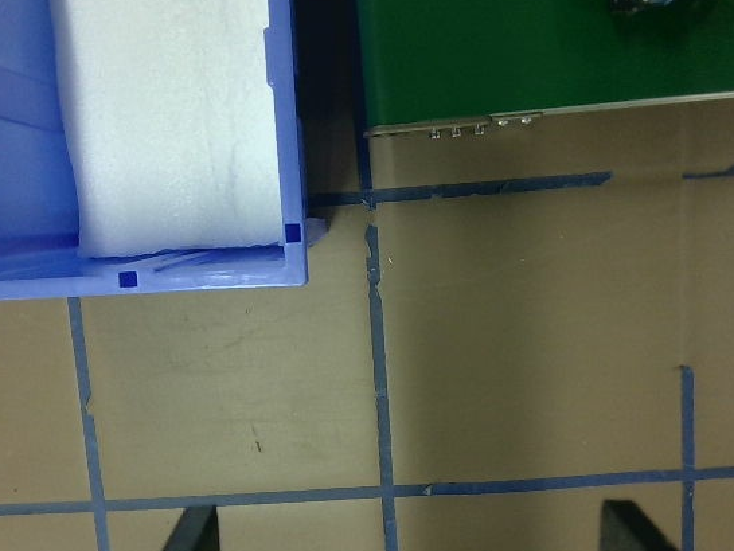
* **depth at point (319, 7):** 46.6 cm
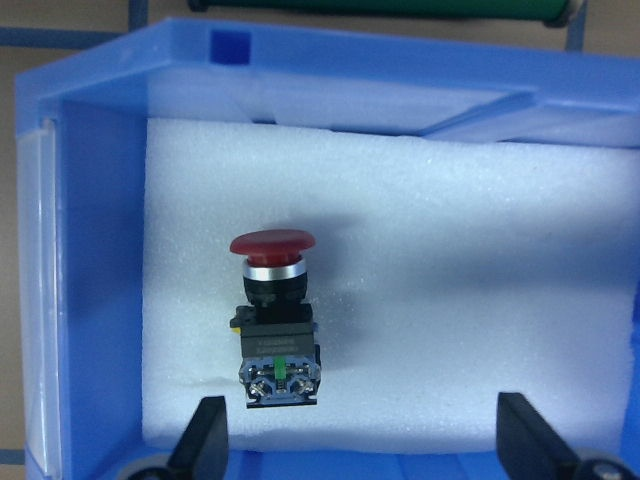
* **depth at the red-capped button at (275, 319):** 20.9 cm
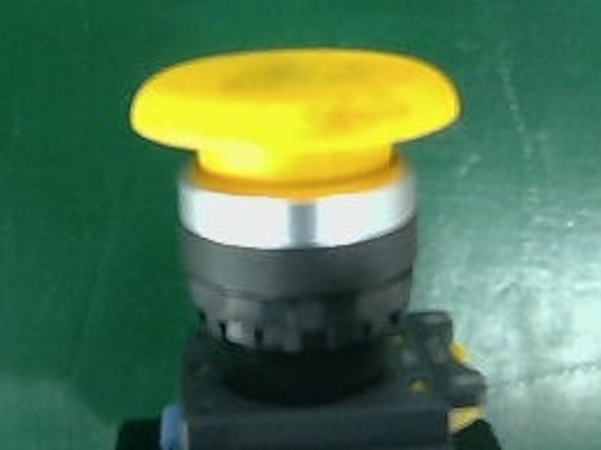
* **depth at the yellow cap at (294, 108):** 12.4 cm
